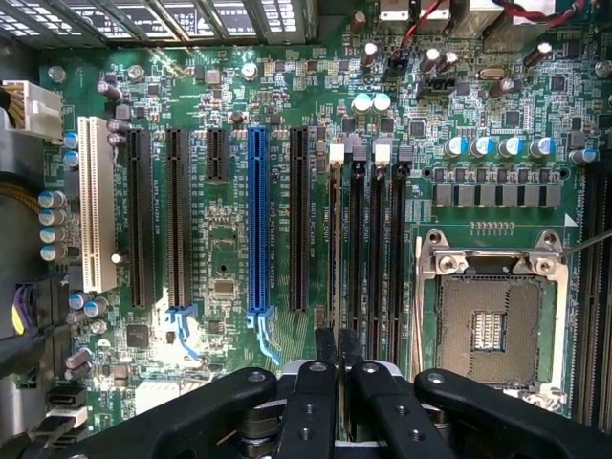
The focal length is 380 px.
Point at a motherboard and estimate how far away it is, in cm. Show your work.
Location: (377, 186)
Opposite edges: (47, 223), (582, 205)
Span in pixels = sqrt((582 - 47)^2 + (223 - 205)^2) = 535 px
True span: about 26.5 cm
Depth = focal length * true span / span in pixels = 380 * 26.5 / 535 = 18.8 cm
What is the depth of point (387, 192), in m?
0.184
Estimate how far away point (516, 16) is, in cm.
15.0
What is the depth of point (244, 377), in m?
0.103
